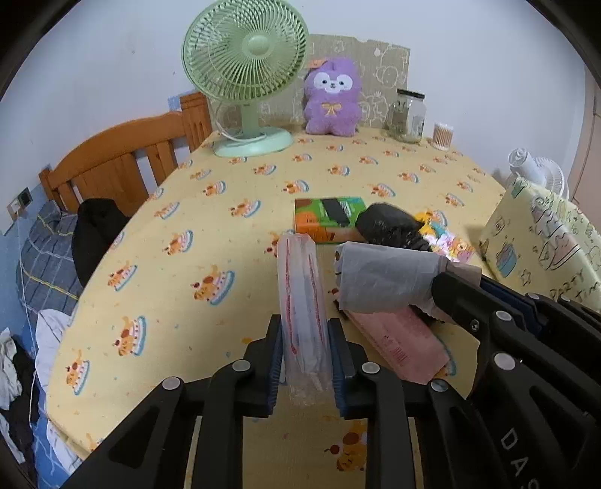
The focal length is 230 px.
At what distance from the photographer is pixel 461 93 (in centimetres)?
44.5

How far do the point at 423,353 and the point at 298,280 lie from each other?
0.329ft

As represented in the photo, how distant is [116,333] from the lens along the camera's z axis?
14.8 centimetres

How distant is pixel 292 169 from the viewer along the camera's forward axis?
1.143 feet

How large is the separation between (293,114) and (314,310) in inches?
24.27

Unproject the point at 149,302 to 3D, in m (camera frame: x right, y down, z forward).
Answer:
(-0.138, 0.035, 0.173)

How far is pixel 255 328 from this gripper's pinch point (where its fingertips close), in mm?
47

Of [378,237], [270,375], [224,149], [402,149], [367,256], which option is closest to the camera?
[270,375]

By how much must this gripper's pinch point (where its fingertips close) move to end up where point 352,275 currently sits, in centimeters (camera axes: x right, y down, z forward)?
(2.6, -2.8, -0.9)

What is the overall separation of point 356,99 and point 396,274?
527 mm

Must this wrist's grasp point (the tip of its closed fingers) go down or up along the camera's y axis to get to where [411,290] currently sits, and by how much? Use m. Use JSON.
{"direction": "up", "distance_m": 0.020}

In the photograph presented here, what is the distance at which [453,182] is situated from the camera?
13.25 inches

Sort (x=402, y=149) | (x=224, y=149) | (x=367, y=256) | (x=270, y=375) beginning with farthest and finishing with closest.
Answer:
(x=402, y=149) > (x=224, y=149) > (x=367, y=256) > (x=270, y=375)

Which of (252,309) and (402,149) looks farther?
(402,149)

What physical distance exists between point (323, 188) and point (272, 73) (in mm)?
228

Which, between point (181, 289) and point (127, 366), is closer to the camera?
point (127, 366)

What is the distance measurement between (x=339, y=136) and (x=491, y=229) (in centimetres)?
42.3

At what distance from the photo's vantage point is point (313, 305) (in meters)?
0.116

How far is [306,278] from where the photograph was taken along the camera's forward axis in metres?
0.127

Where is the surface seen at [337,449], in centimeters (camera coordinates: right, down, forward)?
(2.0, 10.6, 10.0)

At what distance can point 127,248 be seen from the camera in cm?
22.5

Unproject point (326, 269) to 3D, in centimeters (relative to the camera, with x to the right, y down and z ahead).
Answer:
(2.0, 0.5, 19.9)

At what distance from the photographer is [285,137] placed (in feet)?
1.443

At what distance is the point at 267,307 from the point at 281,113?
0.584 meters

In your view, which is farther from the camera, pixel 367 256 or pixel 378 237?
pixel 378 237

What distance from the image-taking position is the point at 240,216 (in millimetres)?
256

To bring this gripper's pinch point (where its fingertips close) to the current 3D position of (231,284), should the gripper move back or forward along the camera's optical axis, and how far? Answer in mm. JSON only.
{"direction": "forward", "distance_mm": 58}
